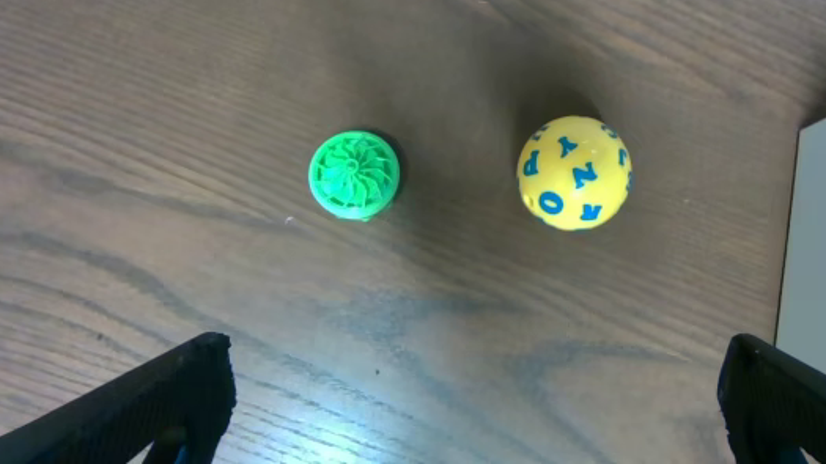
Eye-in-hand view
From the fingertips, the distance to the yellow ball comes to 18.4 cm.
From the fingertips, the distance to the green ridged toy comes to 21.2 cm.
